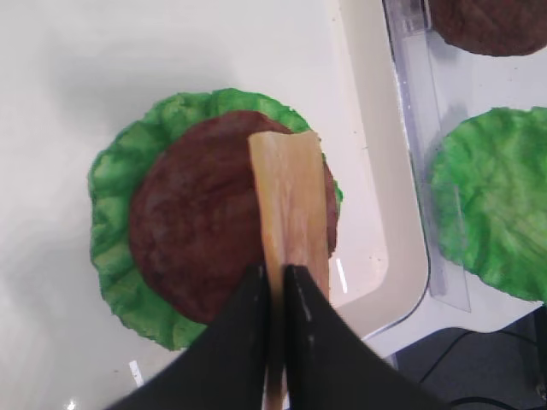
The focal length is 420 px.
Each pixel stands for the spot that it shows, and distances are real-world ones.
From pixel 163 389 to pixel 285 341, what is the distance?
0.048 meters

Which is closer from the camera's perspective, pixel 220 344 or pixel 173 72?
pixel 220 344

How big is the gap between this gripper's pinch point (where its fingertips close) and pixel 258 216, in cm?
5.6

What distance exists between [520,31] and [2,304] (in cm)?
26.4

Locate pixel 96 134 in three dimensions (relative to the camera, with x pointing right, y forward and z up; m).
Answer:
(-0.078, 0.184, 0.023)

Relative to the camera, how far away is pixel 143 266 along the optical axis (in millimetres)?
163

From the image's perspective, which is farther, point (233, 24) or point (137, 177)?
point (233, 24)

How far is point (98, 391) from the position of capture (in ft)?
0.640

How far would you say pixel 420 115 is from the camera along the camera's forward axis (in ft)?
0.822

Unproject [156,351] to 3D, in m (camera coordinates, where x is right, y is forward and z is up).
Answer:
(-0.057, 0.205, -0.080)

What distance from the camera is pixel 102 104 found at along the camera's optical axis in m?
0.184

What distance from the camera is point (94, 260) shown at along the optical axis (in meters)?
0.171

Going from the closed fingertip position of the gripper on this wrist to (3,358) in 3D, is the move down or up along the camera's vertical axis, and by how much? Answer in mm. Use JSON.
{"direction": "down", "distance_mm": 45}

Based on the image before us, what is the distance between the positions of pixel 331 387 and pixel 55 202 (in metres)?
0.157

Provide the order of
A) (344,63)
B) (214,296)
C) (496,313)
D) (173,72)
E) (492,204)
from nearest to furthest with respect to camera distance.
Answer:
1. (214,296)
2. (173,72)
3. (344,63)
4. (492,204)
5. (496,313)

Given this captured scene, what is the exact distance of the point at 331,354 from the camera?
7.4 centimetres

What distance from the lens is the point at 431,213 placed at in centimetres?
26.0

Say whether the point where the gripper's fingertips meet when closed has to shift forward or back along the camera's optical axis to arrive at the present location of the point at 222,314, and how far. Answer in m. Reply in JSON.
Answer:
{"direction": "back", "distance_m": 0.032}

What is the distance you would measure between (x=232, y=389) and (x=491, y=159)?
9.00 inches

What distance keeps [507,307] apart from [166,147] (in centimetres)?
27.5

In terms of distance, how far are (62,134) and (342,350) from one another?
15.5cm

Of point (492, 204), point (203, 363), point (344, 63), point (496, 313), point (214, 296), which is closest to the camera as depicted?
point (203, 363)

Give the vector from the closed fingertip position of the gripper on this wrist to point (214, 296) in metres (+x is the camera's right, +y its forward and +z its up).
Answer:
(-0.025, 0.050, -0.017)

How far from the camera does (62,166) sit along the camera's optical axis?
0.592ft

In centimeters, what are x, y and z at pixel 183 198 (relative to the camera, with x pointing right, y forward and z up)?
(-3.5, 16.2, -0.5)

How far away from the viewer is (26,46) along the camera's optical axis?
0.171m

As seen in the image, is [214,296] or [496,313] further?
[496,313]
